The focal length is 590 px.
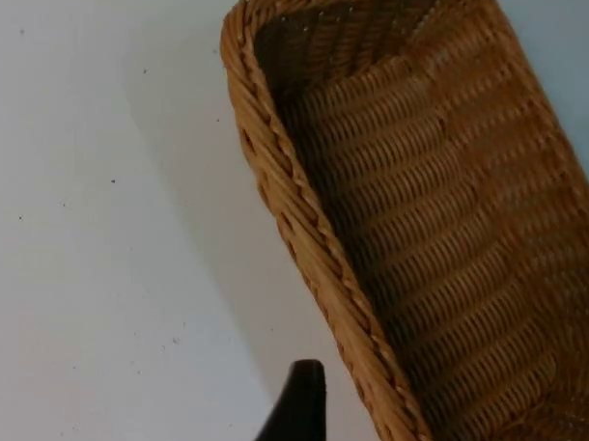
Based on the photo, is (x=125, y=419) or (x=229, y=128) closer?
(x=125, y=419)

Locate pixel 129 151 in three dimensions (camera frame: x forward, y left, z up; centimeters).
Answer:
(31.2, 8.6, 3.6)

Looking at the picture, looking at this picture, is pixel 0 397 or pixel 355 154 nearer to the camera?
pixel 0 397

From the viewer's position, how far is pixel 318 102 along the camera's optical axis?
1.190 feet

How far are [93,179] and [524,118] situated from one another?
0.878 ft

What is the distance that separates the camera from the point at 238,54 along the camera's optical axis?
10.94 inches

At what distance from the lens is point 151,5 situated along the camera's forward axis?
34.7 centimetres

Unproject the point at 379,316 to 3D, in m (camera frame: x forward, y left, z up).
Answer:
(0.340, -0.049, -0.055)

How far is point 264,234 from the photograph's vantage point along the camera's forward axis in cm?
33.1

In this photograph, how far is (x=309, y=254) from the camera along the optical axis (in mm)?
263

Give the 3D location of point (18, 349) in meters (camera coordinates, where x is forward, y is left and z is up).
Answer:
(0.259, 0.119, -0.056)

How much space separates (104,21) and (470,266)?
0.26 metres

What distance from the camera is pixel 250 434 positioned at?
116 millimetres

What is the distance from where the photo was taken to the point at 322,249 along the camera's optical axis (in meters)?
0.26

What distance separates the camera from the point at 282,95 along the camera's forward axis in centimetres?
35.0

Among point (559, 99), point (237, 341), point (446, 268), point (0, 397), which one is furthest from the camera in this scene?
point (559, 99)

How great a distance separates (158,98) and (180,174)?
0.147 feet

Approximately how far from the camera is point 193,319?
0.30 metres

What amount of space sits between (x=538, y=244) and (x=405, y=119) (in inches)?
4.79

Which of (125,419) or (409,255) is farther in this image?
(409,255)

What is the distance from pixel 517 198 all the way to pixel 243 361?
217 millimetres

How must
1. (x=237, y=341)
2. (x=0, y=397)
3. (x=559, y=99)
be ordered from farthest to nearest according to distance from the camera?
(x=559, y=99)
(x=237, y=341)
(x=0, y=397)

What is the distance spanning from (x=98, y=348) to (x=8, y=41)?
16.1 cm
